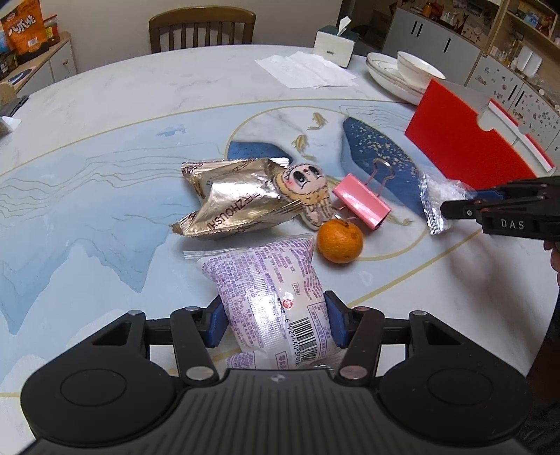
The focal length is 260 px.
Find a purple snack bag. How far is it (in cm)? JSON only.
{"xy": [269, 298], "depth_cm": 12.5}
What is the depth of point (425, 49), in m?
1.593
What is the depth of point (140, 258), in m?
0.188
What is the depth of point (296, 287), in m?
0.130
